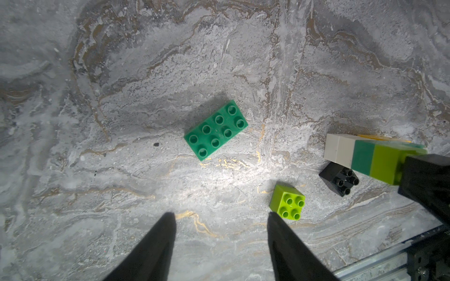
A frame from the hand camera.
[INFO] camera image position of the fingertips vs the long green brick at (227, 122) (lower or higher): lower
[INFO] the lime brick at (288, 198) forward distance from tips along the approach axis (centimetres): 7.2
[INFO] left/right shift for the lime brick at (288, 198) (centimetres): 7.9 to the right
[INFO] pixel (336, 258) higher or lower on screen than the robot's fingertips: lower
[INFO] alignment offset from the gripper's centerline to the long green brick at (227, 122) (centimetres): 0.6 to the right, 2.4 up
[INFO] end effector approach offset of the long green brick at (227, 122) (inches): 3.5
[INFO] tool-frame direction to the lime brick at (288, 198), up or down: down
